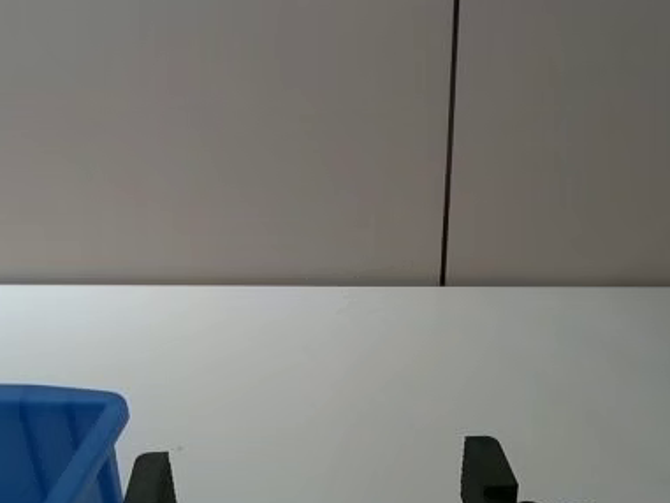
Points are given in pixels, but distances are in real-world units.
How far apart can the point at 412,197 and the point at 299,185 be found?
0.09 meters

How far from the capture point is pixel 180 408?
1.386 ft

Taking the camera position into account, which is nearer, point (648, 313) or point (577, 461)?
point (577, 461)

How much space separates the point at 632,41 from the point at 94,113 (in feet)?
1.31

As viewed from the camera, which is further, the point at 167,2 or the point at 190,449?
the point at 167,2

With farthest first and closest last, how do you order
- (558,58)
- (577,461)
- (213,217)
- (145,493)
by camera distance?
(213,217), (558,58), (577,461), (145,493)

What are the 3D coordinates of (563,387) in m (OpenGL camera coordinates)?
(0.144, -0.087, -0.441)

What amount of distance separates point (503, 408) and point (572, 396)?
0.05m

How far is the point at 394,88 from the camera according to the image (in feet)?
1.72

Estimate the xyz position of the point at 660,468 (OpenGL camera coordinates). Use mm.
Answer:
(174, -117, -373)

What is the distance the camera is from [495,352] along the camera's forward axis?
0.48 m

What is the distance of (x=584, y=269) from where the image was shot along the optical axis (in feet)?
1.90

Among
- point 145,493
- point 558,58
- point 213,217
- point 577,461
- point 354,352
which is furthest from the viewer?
point 213,217

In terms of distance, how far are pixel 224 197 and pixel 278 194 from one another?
1.76 inches

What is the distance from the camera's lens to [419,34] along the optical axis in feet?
1.67

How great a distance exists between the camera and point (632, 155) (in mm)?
538

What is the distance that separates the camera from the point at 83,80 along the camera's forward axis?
0.53m

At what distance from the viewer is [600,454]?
0.38m

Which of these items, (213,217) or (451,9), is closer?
(451,9)

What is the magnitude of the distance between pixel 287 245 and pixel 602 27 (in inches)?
11.15

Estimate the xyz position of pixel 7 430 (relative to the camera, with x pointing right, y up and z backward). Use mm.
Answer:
(-156, -85, -317)

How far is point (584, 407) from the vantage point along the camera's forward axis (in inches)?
16.69

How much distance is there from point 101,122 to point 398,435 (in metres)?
0.33
